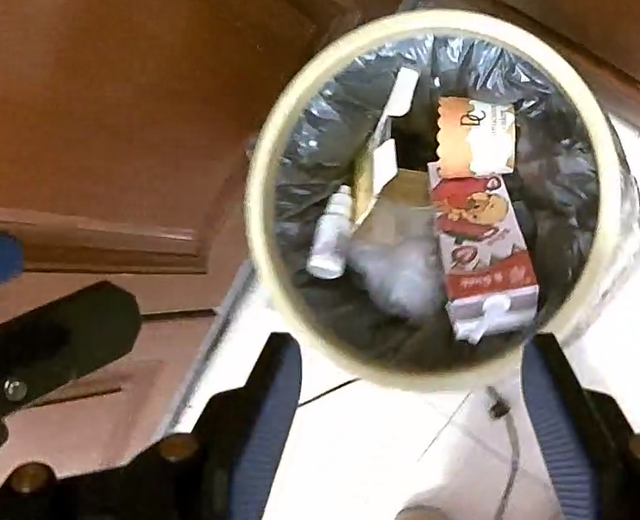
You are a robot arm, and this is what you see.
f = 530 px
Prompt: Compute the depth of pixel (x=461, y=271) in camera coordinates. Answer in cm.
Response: 30.4 centimetres

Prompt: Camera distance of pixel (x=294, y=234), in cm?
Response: 37.4 centimetres

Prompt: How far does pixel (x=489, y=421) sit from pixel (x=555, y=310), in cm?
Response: 28.4 centimetres

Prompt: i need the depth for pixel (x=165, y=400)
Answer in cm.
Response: 63.8 centimetres

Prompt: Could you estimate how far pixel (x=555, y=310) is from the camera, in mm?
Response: 284 millimetres

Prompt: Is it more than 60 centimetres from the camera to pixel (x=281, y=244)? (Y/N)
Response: N

